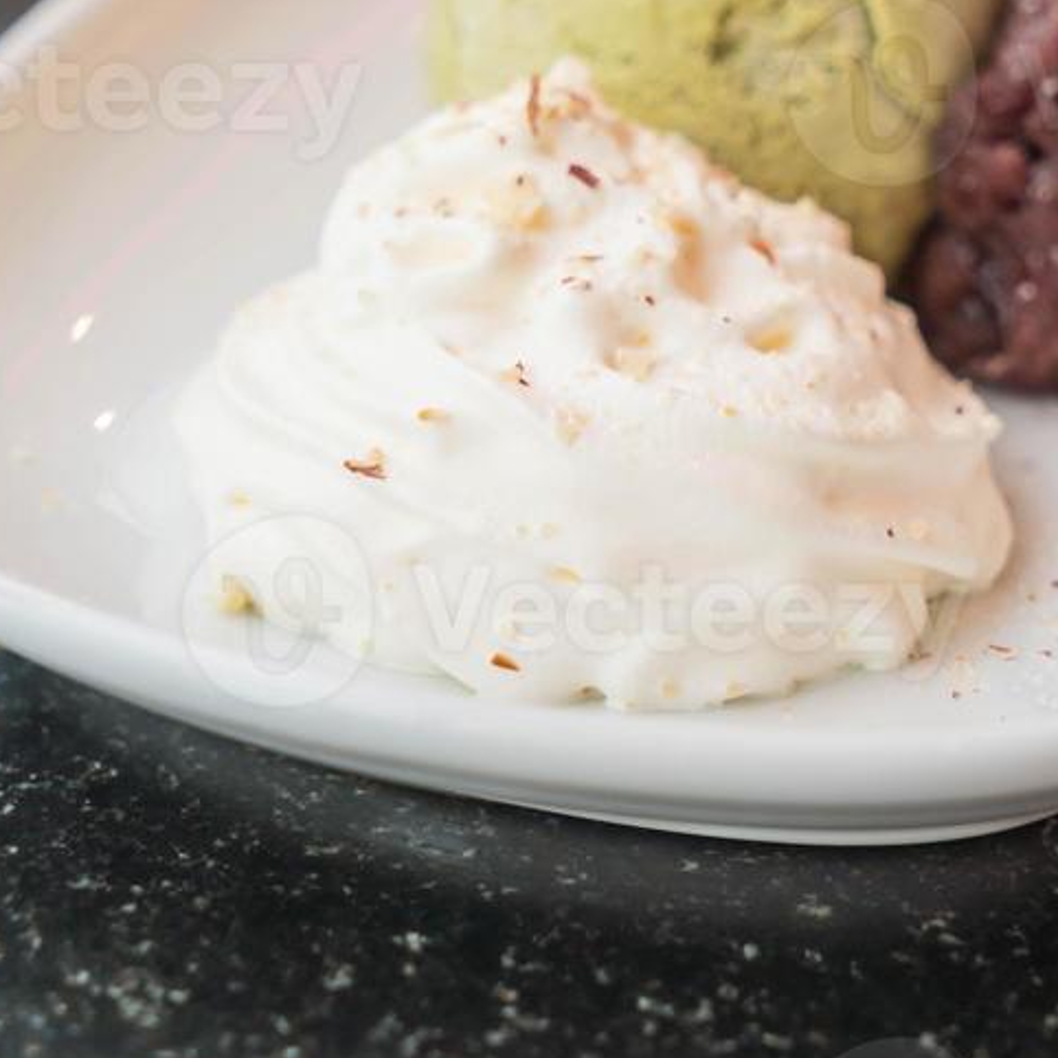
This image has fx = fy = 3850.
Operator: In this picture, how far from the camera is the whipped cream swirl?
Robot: 32.0 centimeters.
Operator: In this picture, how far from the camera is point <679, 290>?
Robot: 33.6 centimeters.
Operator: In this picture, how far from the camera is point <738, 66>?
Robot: 38.4 centimeters.
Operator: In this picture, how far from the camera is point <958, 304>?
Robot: 38.1 centimeters.
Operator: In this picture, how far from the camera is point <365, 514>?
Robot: 32.0 centimeters.
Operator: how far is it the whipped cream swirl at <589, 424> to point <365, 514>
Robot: 2.0 centimeters.
